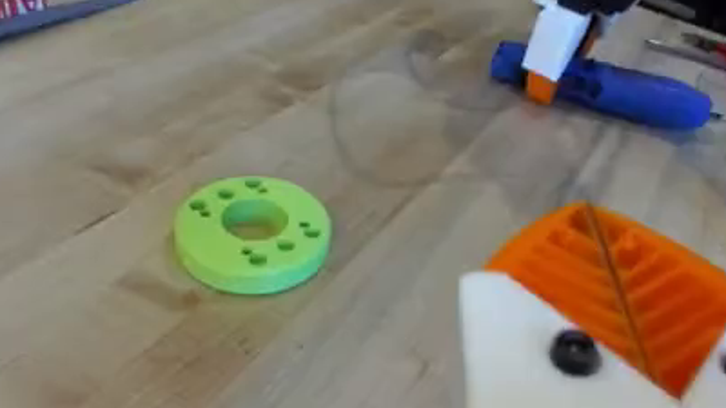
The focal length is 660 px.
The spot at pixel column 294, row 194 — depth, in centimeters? 41.6 cm.
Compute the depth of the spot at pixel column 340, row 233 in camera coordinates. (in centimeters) 42.4 cm.
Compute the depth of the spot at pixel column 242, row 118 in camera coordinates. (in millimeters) 513 mm.
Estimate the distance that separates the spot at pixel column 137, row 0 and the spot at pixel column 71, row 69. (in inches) 5.8 in.
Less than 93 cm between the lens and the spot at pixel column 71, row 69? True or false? True.
